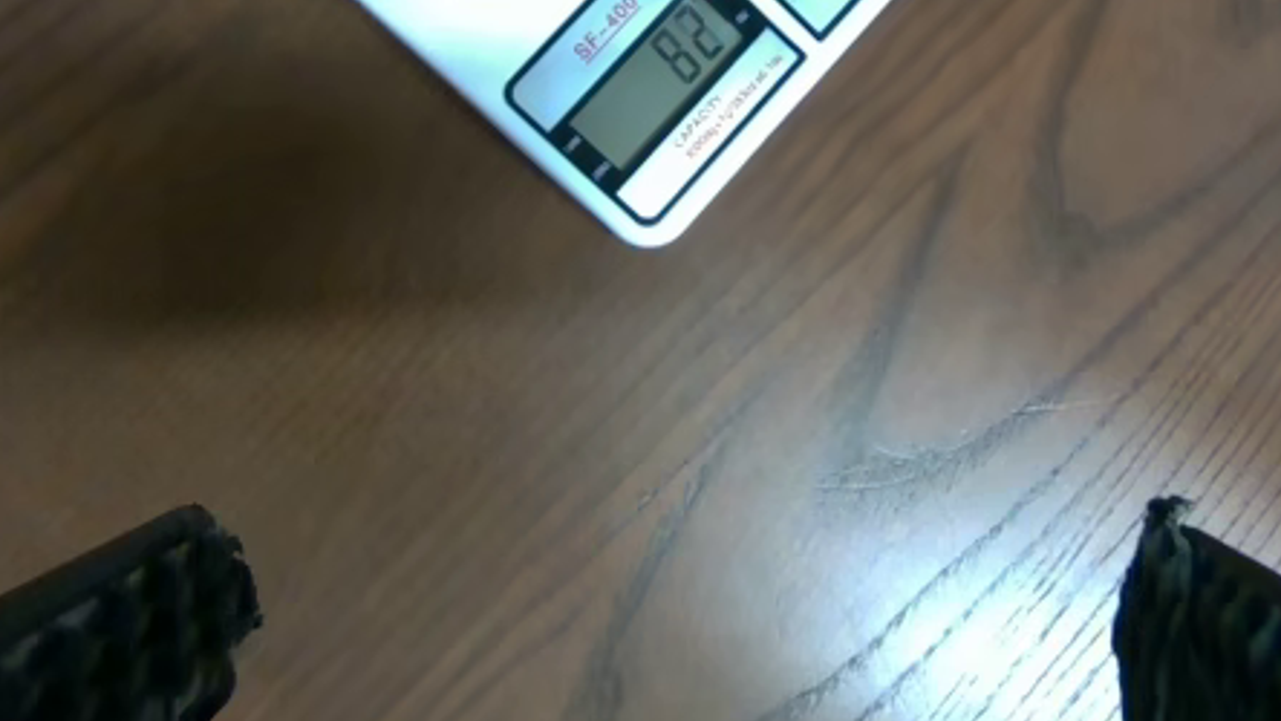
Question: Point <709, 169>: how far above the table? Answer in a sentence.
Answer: Measured up from the table, point <709, 169> is at 16 mm.

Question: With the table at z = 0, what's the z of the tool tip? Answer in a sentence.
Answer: The fingertips are 176 mm off the table.

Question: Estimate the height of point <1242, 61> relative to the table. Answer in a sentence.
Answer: Measured up from the table, point <1242, 61> is at 0 mm.

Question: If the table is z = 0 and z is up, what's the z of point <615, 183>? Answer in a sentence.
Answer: Relative to the table, the height of point <615, 183> is 18 mm.

